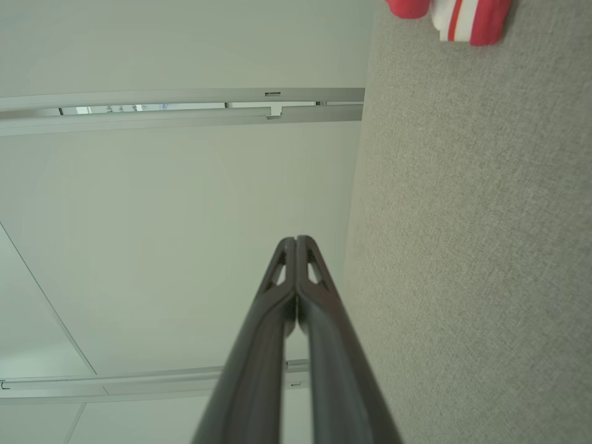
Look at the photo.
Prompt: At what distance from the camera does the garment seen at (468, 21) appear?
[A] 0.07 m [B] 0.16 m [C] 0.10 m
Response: [B] 0.16 m

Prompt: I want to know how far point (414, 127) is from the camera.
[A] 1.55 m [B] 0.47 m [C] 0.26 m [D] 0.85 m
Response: [C] 0.26 m

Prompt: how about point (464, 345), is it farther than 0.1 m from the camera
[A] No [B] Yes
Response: [B] Yes

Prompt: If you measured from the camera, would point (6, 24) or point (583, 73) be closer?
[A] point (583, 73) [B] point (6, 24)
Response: [A] point (583, 73)

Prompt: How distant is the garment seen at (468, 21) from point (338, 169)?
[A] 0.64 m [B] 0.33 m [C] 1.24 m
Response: [A] 0.64 m

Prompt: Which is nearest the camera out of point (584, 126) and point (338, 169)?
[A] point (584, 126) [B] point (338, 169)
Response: [A] point (584, 126)

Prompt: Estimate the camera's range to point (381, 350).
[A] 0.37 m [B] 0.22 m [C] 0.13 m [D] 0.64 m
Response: [A] 0.37 m

